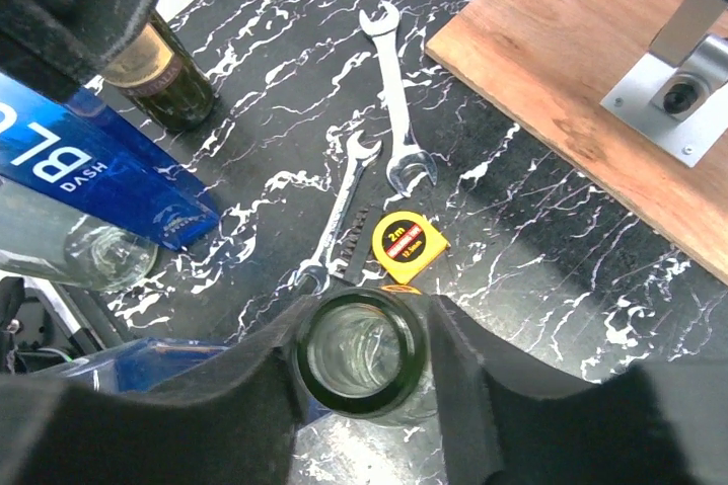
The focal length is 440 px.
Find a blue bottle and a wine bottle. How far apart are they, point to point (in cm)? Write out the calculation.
Blue bottle: pixel (66, 150), depth ≈ 26.1 cm
Wine bottle: pixel (152, 72), depth ≈ 37.4 cm
Difference across the image ≈ 9.2 cm
Depth difference = 37.4 − 26.1 = 11.3 cm
Total distance = √(difference across the image² + depth difference²) = √(9.2² + 11.3²) = 14.6 cm
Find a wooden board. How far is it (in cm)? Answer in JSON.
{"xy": [537, 52], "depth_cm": 43.4}
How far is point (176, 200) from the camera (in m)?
0.367
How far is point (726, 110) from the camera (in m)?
0.397
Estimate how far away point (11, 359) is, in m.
0.324
